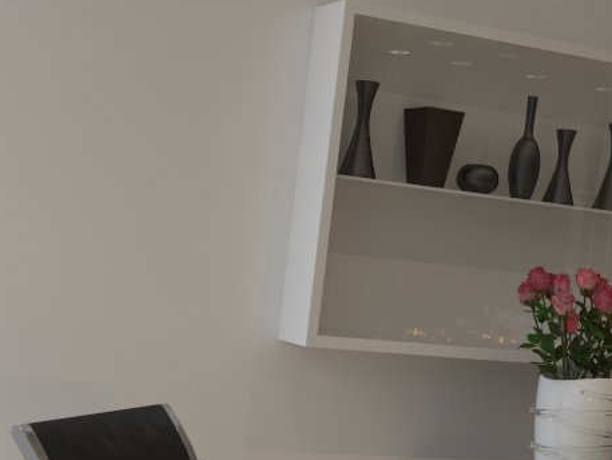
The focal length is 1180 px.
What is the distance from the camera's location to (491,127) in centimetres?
343

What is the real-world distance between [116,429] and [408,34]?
1365mm

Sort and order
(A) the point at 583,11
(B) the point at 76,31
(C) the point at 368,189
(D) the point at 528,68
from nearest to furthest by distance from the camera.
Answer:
(B) the point at 76,31, (C) the point at 368,189, (D) the point at 528,68, (A) the point at 583,11

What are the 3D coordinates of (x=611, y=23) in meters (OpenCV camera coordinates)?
(0.92, -0.62, 3.81)

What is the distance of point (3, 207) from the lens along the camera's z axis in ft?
9.74

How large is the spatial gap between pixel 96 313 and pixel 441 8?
1.34m

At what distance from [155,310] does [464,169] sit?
95 cm

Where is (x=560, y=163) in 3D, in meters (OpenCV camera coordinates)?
(0.72, -0.19, 3.54)

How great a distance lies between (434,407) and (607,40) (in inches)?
48.9

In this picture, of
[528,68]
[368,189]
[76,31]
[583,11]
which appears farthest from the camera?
[583,11]

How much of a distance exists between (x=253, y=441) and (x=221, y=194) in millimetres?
701

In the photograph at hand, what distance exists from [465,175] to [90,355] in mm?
1158

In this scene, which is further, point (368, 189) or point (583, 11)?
point (583, 11)

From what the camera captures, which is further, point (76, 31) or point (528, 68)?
point (528, 68)

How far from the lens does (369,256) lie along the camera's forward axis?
10.7 feet

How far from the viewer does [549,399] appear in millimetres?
3159

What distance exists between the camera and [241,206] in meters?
3.27

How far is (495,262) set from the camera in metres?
3.45

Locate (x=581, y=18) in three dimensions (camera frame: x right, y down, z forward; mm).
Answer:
(824, -634, 3761)

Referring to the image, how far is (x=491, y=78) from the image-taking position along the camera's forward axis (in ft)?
11.2

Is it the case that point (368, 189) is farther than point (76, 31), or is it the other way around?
point (368, 189)

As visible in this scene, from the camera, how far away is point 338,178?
321 cm

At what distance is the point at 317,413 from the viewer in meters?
3.40
